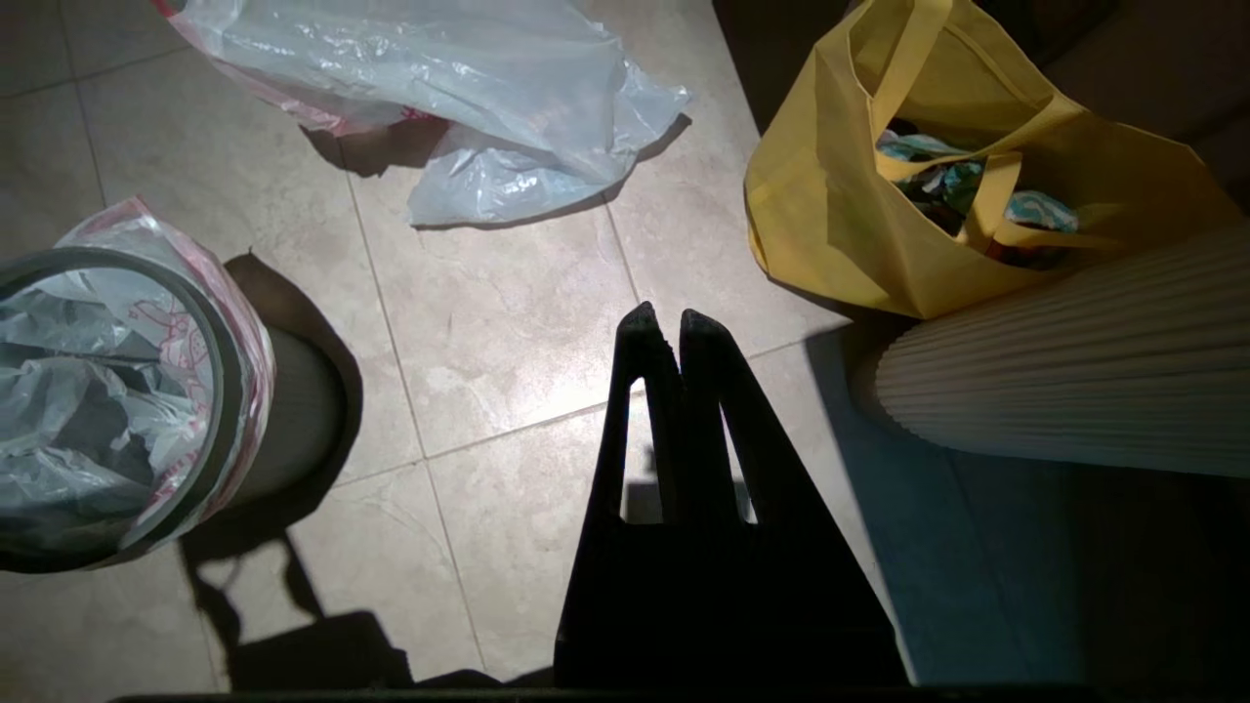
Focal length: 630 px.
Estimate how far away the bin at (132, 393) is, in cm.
50.1
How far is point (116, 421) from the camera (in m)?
0.571
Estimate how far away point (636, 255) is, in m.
0.782
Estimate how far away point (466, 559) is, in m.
0.744
